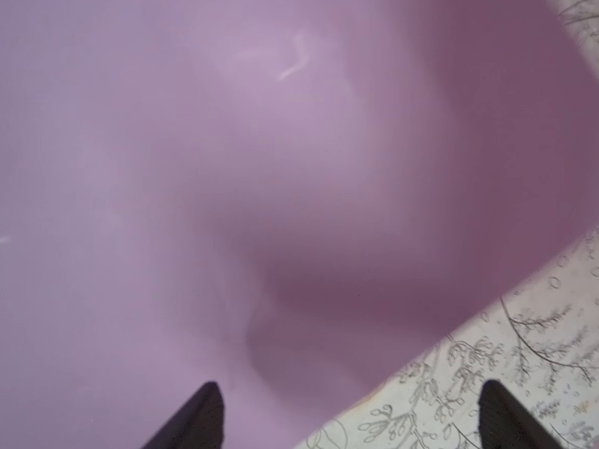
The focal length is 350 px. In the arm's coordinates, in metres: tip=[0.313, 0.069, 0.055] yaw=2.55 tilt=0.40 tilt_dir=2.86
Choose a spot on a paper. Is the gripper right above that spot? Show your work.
Paper: pixel (129, 118)
Spot straight below the gripper: (306, 313)
Offset right in the picture ≈ -0.044 m
Offset up in the picture ≈ 0.068 m
Picture right, in the arm's axes = (cos(yaw), sin(yaw)) = (cos(2.55), sin(2.55)) = (-0.830, 0.558)
Picture up, in the arm's axes = (-sin(yaw), cos(yaw)) = (-0.558, -0.830)
Move = offset right · picture right + offset up · picture up = -0.044 · (-0.830, 0.558) + 0.068 · (-0.558, -0.830) = (-0.001, -0.081) m
Goal = tip + move = (0.313, 0.069) + (-0.001, -0.081) = (0.312, -0.012) m
Length of the move = √((-0.001)² + (-0.081)²) = 0.081 m
Lined up (within 0.02 m)? 0.081 ≥ 0.02, so no
